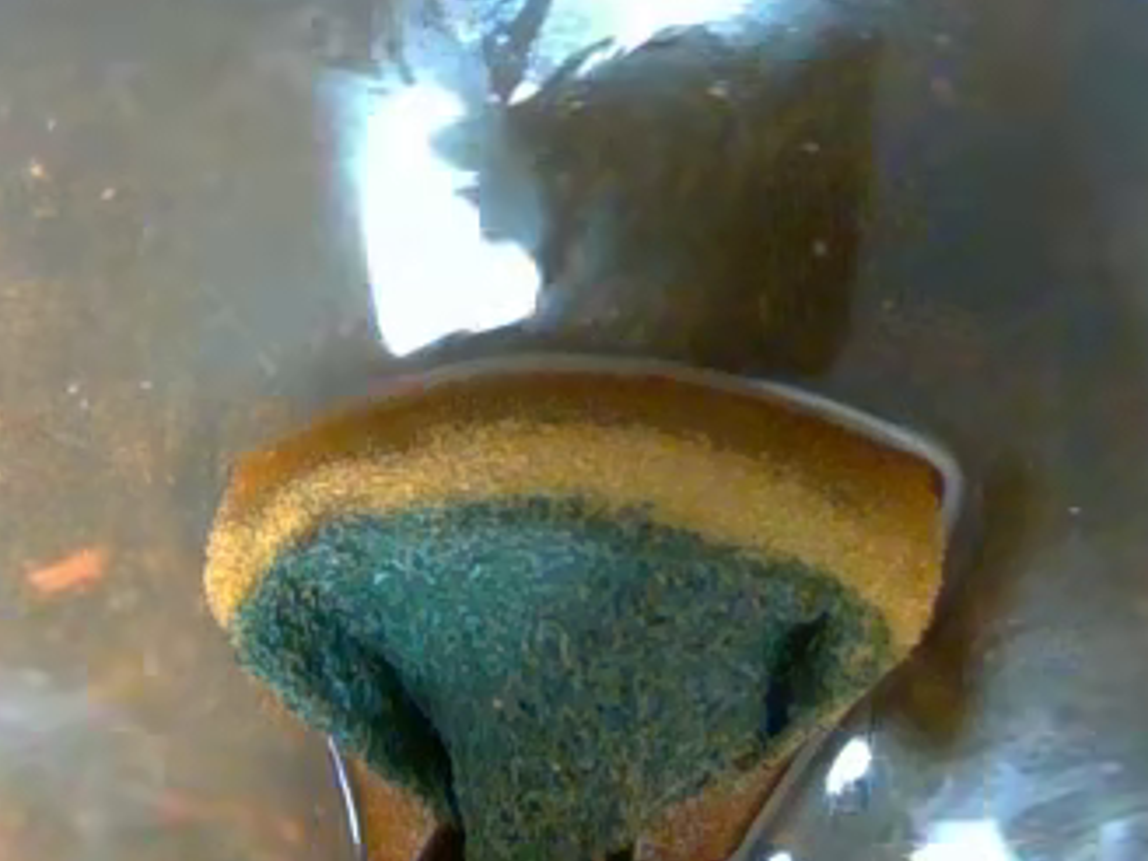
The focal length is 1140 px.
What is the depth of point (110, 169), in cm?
9.4
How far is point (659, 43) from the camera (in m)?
0.084
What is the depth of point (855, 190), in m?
0.085
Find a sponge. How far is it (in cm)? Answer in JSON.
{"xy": [579, 572], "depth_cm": 8.0}
